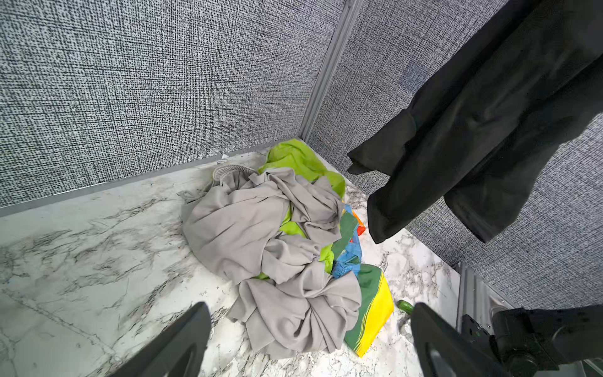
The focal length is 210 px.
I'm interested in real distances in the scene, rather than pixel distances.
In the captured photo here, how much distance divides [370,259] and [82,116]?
25.31 inches

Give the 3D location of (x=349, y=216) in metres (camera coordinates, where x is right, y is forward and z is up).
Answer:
(0.111, 0.582, -0.062)

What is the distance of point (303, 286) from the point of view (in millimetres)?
347

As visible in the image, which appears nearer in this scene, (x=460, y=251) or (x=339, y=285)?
(x=339, y=285)

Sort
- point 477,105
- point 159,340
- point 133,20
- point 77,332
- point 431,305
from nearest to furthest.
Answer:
point 159,340 < point 477,105 < point 77,332 < point 133,20 < point 431,305

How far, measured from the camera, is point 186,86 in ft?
1.493

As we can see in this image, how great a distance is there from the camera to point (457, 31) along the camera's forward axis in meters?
0.538

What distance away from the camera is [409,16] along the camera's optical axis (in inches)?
22.93

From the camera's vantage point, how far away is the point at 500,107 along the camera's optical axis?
0.705 ft

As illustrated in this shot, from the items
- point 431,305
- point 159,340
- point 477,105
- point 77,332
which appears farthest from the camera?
point 431,305

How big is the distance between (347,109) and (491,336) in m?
0.691

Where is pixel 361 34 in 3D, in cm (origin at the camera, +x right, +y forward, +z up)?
(16.6, 66.3, 46.7)

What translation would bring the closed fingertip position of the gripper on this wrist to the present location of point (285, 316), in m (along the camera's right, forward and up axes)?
(-0.037, 0.244, -0.135)

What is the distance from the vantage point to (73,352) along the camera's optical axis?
0.830 feet

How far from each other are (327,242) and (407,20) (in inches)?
24.18

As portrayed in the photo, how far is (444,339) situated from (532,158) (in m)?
0.257

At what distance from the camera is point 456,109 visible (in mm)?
232

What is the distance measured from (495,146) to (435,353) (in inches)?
9.89

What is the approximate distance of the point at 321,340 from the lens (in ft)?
1.124

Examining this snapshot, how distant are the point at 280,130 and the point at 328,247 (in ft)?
1.602

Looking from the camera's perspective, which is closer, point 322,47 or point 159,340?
point 159,340

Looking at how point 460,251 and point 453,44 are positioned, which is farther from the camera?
point 460,251

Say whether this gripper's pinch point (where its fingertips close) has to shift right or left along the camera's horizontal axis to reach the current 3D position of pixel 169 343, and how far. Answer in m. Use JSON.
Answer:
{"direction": "left", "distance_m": 0.046}

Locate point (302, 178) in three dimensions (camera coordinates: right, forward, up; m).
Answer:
(-0.015, 0.479, 0.030)

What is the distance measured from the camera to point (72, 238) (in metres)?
0.329

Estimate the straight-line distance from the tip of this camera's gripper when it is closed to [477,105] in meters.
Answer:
0.257

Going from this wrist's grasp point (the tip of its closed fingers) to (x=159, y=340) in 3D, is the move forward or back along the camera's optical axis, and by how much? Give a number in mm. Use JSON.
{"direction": "back", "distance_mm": 25}
